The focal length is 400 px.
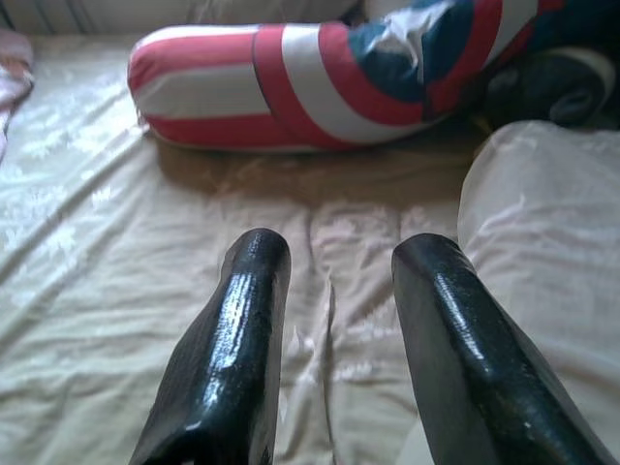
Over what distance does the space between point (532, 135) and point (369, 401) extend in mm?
455

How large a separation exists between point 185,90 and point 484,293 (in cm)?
65.1

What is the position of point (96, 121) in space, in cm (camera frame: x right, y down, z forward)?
(-47.5, -23.9, 81.9)

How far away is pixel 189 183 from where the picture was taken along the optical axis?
2.202ft

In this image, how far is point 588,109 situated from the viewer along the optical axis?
1.924ft

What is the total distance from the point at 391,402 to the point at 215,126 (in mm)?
505

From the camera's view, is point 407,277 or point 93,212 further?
point 93,212

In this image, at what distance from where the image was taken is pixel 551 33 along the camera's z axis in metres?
0.635

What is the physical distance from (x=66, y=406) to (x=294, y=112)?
1.617ft

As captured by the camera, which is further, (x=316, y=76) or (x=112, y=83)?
(x=112, y=83)

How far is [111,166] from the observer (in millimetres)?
701

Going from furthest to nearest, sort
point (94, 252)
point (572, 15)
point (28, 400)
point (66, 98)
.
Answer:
point (66, 98) → point (572, 15) → point (94, 252) → point (28, 400)

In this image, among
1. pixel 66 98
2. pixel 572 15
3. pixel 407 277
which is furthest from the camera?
pixel 66 98

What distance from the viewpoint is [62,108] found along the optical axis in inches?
33.89

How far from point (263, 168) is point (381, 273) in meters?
0.305

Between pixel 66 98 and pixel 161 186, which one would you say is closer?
pixel 161 186

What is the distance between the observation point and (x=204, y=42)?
2.026 feet

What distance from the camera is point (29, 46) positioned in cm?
106.2

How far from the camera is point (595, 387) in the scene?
0.938ft

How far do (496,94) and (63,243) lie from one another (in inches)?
27.78

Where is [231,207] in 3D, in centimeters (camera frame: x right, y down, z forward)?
(-13.9, -4.0, 62.7)

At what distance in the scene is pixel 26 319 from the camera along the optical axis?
45.7cm

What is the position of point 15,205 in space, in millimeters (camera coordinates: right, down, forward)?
(-484, -43, 609)
